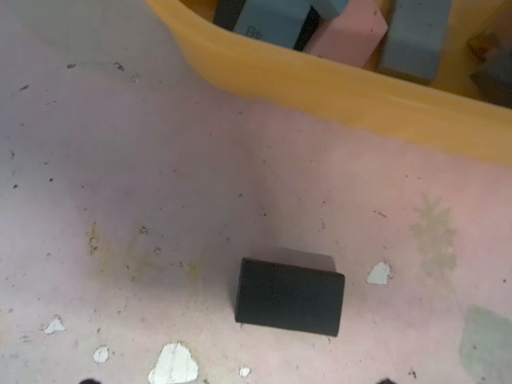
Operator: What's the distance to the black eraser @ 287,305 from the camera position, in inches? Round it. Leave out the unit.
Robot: 6
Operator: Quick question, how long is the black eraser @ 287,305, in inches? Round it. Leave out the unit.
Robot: 2
